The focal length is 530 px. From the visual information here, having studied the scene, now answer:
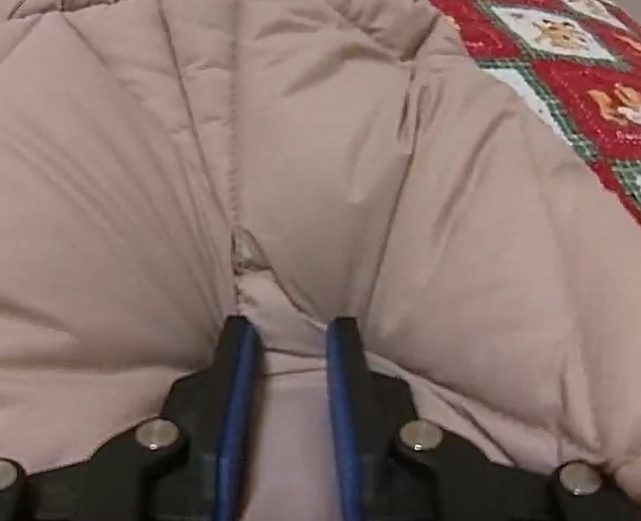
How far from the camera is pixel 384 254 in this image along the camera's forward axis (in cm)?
11.2

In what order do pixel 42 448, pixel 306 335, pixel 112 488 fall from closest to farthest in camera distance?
pixel 112 488, pixel 42 448, pixel 306 335

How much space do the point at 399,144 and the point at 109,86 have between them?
0.07m

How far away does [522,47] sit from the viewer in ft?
0.95

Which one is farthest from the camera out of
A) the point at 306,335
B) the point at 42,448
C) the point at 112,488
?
the point at 306,335

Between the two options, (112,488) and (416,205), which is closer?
(112,488)

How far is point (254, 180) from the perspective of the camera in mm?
119

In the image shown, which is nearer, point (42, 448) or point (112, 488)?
point (112, 488)

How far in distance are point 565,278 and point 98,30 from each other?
5.49 inches

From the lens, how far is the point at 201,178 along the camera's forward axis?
0.395ft

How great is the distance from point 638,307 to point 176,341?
93mm

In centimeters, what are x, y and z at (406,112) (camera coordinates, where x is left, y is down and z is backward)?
(-2.2, -3.6, -12.6)

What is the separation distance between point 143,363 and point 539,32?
331mm

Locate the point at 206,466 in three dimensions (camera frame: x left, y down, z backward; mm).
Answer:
(16, 30, -72)

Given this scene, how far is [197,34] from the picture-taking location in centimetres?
13.6

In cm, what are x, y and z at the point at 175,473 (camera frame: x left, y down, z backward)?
(2.0, 3.2, -7.1)

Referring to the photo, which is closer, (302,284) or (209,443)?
(209,443)

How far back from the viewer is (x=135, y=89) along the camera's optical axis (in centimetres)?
12.8

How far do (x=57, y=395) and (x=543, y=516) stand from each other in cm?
8.5

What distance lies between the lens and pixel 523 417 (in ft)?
0.30

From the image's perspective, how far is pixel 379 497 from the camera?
7.0cm

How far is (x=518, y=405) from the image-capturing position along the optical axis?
0.304 feet

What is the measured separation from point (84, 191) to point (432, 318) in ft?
0.26
